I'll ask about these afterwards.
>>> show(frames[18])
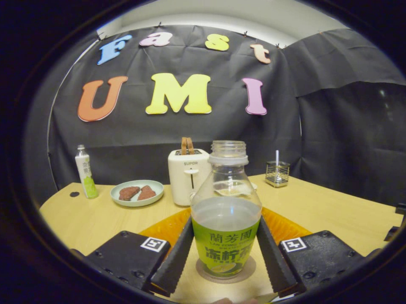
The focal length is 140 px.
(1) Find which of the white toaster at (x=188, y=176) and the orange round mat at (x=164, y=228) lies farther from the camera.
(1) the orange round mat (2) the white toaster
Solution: (2)
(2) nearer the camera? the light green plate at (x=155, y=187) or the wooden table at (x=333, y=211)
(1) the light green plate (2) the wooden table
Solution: (2)
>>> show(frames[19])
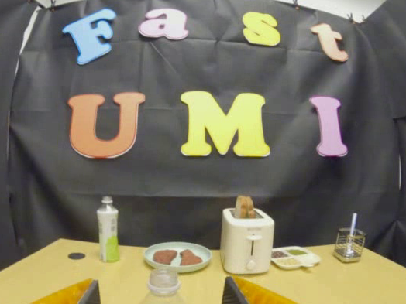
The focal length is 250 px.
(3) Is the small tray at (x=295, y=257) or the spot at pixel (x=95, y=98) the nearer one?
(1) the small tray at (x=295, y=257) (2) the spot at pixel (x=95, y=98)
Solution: (1)
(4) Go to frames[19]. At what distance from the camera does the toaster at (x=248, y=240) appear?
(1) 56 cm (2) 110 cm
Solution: (1)
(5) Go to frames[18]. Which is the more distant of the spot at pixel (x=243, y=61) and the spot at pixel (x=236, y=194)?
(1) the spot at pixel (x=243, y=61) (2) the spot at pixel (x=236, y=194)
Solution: (1)
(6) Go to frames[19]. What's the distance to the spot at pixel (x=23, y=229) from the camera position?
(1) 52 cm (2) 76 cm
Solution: (2)
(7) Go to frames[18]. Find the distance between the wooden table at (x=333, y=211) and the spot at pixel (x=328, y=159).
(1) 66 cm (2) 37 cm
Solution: (1)
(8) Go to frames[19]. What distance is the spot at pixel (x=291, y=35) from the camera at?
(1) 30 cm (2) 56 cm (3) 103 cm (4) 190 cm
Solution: (3)
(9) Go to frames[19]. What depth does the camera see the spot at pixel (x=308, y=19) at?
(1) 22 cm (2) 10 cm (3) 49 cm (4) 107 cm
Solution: (4)
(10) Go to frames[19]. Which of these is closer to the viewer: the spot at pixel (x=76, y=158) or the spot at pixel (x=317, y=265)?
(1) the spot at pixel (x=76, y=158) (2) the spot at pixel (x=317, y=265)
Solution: (2)
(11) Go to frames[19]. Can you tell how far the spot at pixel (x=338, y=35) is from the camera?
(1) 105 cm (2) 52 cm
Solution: (1)
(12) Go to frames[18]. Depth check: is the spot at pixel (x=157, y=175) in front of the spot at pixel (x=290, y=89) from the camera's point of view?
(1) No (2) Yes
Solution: (2)
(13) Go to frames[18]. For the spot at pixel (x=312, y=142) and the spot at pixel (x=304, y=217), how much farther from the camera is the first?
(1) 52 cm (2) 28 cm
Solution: (1)
